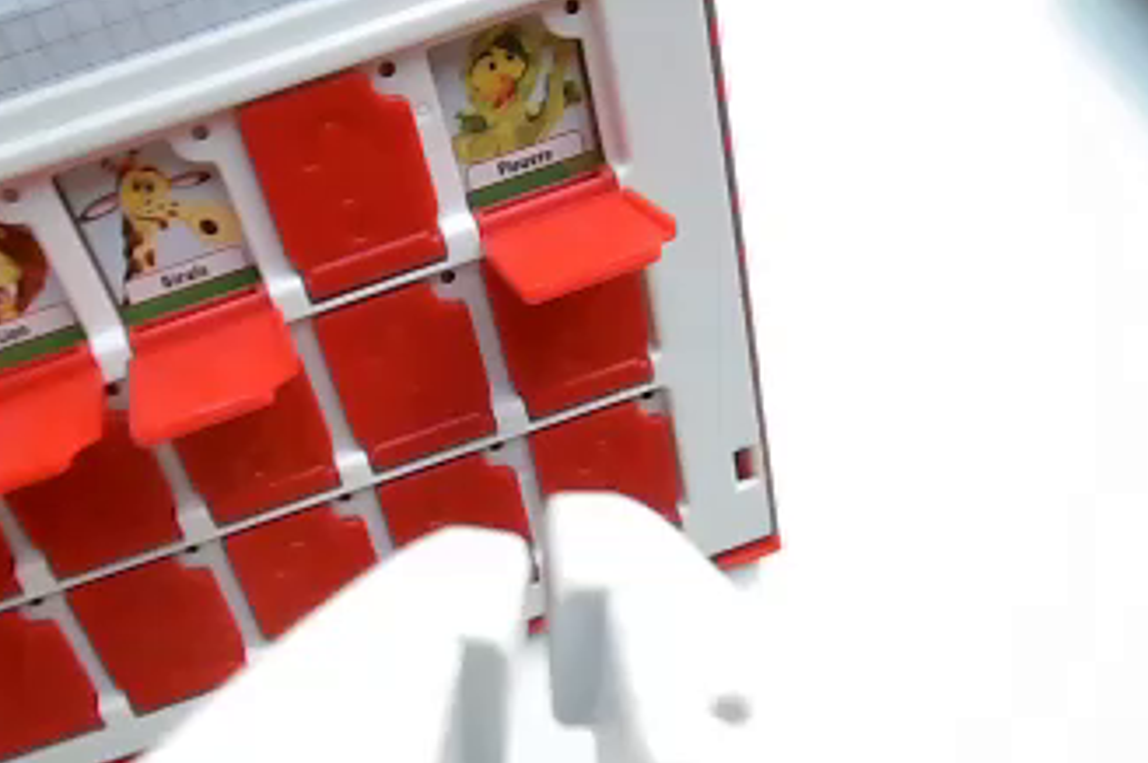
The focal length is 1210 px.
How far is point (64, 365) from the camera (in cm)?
20.0
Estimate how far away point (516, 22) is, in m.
0.20
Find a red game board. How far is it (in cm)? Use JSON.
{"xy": [624, 19], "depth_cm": 18.8}
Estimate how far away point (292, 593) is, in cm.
23.8
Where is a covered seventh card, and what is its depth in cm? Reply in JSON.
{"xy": [334, 176], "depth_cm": 19.3}
